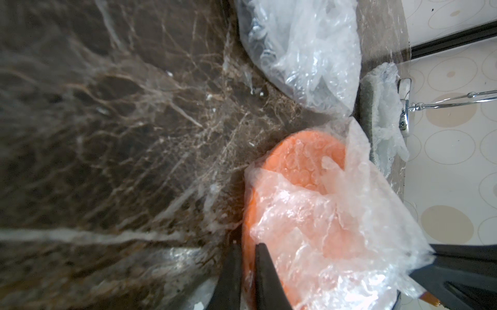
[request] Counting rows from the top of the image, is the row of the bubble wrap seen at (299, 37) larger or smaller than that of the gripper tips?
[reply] smaller
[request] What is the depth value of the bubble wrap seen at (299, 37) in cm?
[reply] 9.4
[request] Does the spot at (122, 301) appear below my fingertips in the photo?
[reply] yes
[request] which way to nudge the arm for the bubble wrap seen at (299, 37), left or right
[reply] right
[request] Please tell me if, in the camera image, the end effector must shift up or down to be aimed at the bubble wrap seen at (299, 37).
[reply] up
